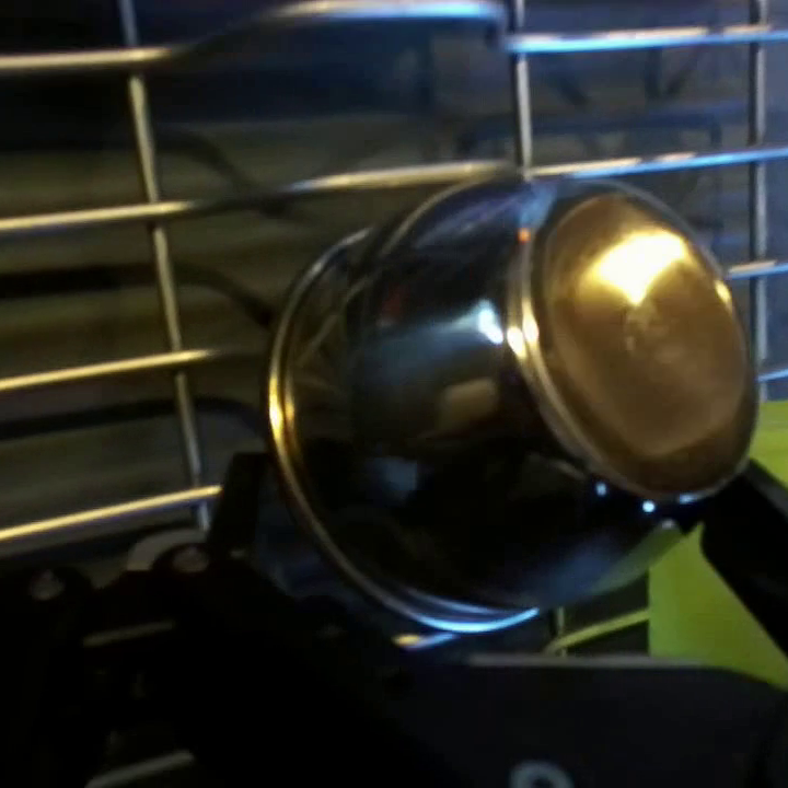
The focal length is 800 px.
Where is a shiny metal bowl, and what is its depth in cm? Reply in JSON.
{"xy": [511, 381], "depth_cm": 11.7}
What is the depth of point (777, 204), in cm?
24.6
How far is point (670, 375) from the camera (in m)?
0.12
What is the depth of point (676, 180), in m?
0.23
